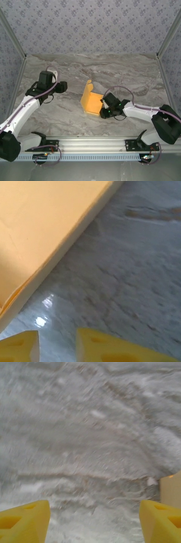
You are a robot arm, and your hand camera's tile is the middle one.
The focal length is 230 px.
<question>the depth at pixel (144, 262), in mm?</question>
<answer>Maybe 98 mm.</answer>
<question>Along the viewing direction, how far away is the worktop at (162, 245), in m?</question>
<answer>0.095 m from the camera.</answer>
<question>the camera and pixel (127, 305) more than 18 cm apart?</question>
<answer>no</answer>
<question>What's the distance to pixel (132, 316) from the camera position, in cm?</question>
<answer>10.3 cm or so.</answer>
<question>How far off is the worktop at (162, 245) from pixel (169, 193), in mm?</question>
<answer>Roughly 20 mm.</answer>
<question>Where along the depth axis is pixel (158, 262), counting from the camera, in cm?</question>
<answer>Pixel (158, 262) sits about 9.7 cm away.</answer>
